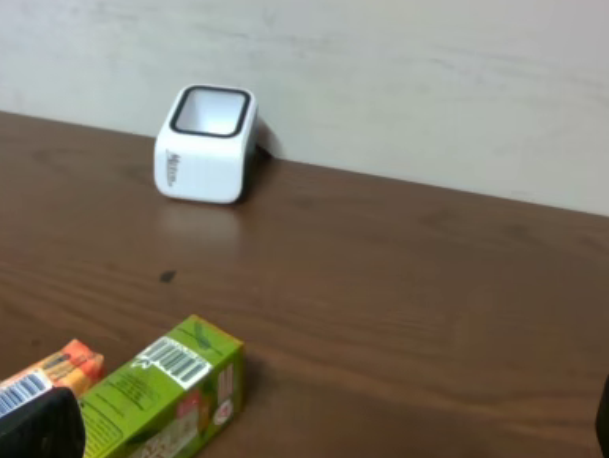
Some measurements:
Operator: Estimate depth: the green box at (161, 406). Report lengths in m. Just the number.
Robot: 0.226
Operator: From the tips of the fingers, how far is it to the barcode at (174, 359), in m? Just the number.
Robot: 0.174
Operator: would 0.19 meters of forward travel leave the gripper short of the orange packet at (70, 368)
Return a boolean.
Robot: false
